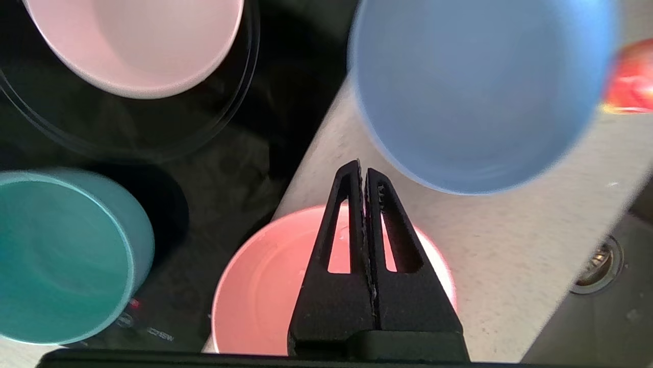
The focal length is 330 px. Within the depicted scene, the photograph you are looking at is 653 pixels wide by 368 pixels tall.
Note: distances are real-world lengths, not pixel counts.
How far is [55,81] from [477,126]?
1.077ft

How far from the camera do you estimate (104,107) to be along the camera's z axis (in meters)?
0.247

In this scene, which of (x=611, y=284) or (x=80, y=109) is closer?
(x=80, y=109)

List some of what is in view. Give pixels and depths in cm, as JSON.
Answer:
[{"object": "black hob", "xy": [229, 154], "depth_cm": 26.5}, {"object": "blue plate", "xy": [479, 87], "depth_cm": 27.3}, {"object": "pale bowl", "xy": [138, 41], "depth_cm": 22.7}, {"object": "teal bowl", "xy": [61, 255], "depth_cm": 25.7}, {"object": "pink plate", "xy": [265, 286], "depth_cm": 28.0}]

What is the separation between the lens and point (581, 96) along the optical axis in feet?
0.881

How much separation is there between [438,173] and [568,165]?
12.9cm

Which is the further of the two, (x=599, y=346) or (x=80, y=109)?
(x=599, y=346)

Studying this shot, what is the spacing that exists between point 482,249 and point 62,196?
0.352 metres

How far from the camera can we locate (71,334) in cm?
22.2

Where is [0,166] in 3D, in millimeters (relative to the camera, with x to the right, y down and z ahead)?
(-246, -15, 248)

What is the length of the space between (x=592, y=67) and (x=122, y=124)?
372 mm

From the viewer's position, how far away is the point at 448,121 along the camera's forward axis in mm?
274

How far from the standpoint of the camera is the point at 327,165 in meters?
0.273

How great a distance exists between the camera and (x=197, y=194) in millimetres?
268

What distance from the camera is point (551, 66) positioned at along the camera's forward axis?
272 mm

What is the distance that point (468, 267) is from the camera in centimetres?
30.4

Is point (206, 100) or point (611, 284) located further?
point (611, 284)

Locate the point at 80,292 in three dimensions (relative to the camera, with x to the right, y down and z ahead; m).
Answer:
(-0.192, 0.082, 0.255)
